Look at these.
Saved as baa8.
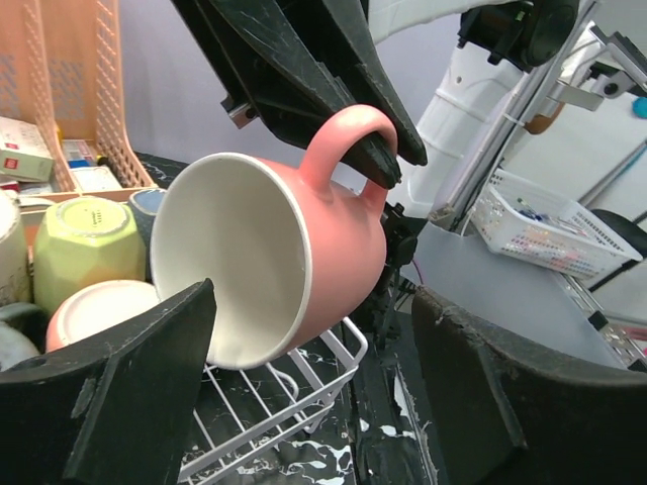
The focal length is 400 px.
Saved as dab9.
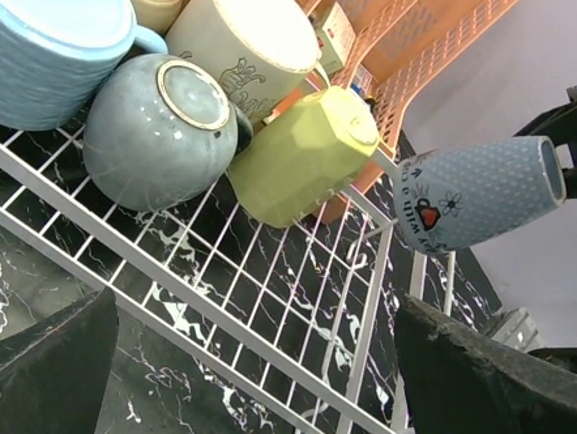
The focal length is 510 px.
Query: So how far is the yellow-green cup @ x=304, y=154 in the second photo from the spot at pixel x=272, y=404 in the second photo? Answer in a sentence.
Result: Going straight from the yellow-green cup @ x=304, y=154 in the second photo to the spot at pixel x=272, y=404 in the second photo covers 0.183 metres.
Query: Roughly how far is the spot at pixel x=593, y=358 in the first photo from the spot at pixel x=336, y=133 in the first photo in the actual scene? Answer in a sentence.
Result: The distance from the spot at pixel x=593, y=358 in the first photo to the spot at pixel x=336, y=133 in the first photo is 0.710 metres.
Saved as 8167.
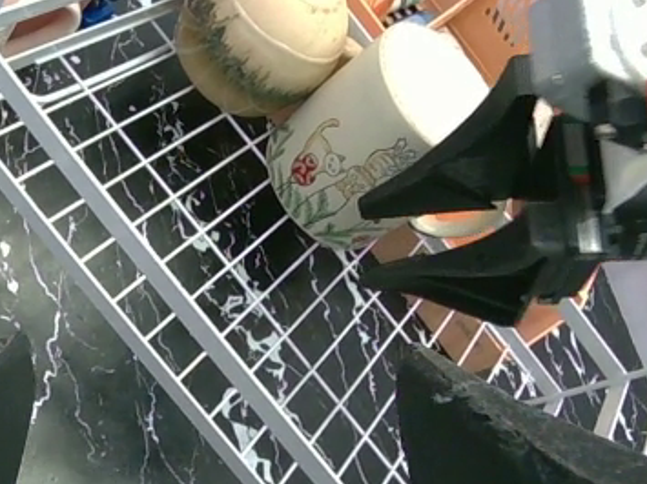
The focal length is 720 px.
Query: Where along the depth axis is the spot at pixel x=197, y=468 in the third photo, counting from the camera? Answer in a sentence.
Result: The spot at pixel x=197, y=468 in the third photo appears at a camera distance of 0.396 metres.
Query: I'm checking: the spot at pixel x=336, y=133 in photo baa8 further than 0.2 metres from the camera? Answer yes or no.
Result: No.
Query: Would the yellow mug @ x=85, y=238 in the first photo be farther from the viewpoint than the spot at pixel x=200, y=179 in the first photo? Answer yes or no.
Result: Yes.
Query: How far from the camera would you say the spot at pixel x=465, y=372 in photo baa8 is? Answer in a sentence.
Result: The spot at pixel x=465, y=372 in photo baa8 is at a depth of 0.093 metres.
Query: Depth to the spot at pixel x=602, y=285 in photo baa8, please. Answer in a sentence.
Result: The camera's distance to the spot at pixel x=602, y=285 in photo baa8 comes out to 2.036 metres.
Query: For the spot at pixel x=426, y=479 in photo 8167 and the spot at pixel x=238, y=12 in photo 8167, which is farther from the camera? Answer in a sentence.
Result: Of the spot at pixel x=426, y=479 in photo 8167 and the spot at pixel x=238, y=12 in photo 8167, the more remote from the camera is the spot at pixel x=238, y=12 in photo 8167.
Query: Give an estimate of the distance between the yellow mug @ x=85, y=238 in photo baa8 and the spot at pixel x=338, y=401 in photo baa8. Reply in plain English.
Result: Straight-line distance, the yellow mug @ x=85, y=238 in photo baa8 to the spot at pixel x=338, y=401 in photo baa8: 0.291 metres.
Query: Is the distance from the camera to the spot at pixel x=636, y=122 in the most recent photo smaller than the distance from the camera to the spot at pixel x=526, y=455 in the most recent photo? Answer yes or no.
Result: No.
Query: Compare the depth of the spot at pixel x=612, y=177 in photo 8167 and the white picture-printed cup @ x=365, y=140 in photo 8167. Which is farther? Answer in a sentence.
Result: Depth comparison of the spot at pixel x=612, y=177 in photo 8167 and the white picture-printed cup @ x=365, y=140 in photo 8167: the farther is the white picture-printed cup @ x=365, y=140 in photo 8167.
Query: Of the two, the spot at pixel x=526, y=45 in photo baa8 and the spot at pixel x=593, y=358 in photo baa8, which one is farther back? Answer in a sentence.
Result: Given the spot at pixel x=526, y=45 in photo baa8 and the spot at pixel x=593, y=358 in photo baa8, the farther one from the lens is the spot at pixel x=593, y=358 in photo baa8.
